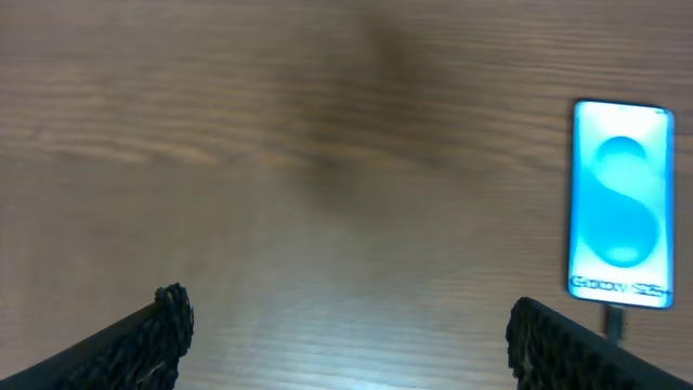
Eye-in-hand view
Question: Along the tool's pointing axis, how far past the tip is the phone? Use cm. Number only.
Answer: 17.6

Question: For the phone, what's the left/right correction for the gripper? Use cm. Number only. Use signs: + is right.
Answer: +21.4

